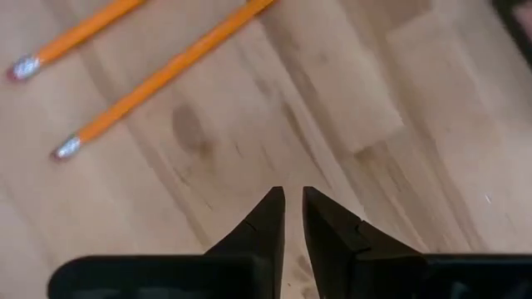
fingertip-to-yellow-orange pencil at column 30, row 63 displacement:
left: 0.14 m, then up: 0.05 m, then forward: 0.06 m
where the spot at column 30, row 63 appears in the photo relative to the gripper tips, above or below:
above
